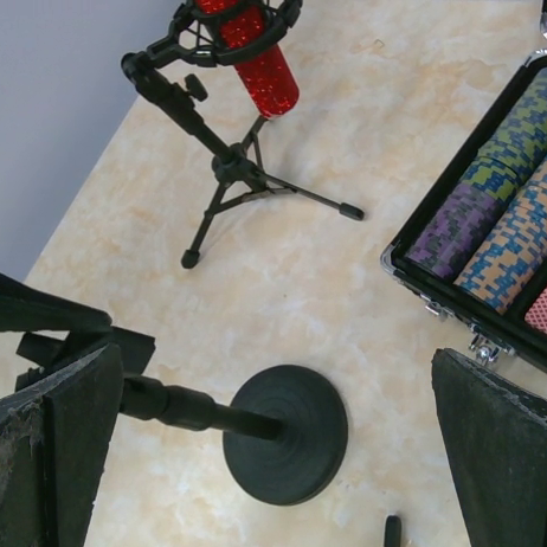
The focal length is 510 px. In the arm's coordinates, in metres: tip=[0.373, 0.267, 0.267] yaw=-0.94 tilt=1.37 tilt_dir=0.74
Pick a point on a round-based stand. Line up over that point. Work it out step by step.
Round-based stand: pixel (284, 468)
Going straight down, the gripper lands at: (461, 467)
Offset right in the image ≈ -0.130 m
Offset up in the image ≈ 0.007 m
Image right, in the arm's axes = (cos(yaw), sin(yaw)) = (cos(-0.94), sin(-0.94)) = (0.590, -0.808)
Image up, in the arm's axes = (-sin(yaw), cos(yaw)) = (0.808, 0.590)
Move = offset right × image right + offset up × image up = -0.130 × (0.590, -0.808) + 0.007 × (0.808, 0.590) = (-0.071, 0.109) m
Goal = tip + move = (0.373, 0.267) + (-0.071, 0.109) = (0.302, 0.376) m
Length of the move = √((-0.071)² + 0.109²) = 0.130 m
Already lined up (within 0.02 m)? 0.130 ≥ 0.02, so no
